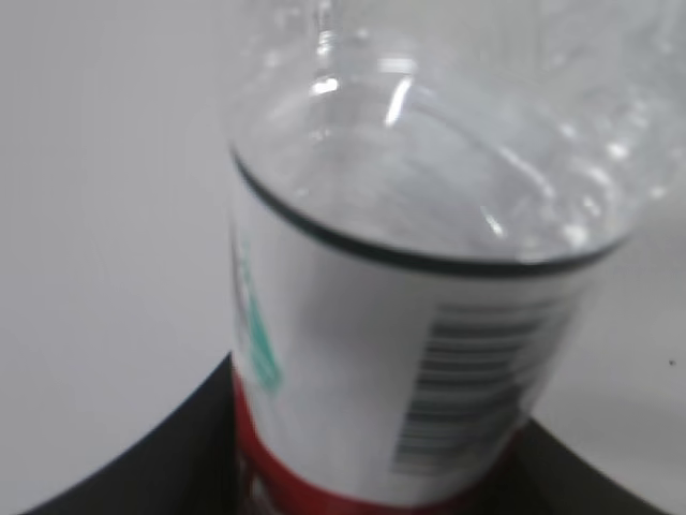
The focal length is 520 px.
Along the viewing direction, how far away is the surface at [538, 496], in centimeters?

about 7.0 centimetres

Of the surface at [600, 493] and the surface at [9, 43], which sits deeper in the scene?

the surface at [9, 43]

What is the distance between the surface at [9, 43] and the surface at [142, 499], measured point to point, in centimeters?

about 24.7 centimetres

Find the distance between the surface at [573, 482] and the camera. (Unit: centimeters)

about 7.4 centimetres

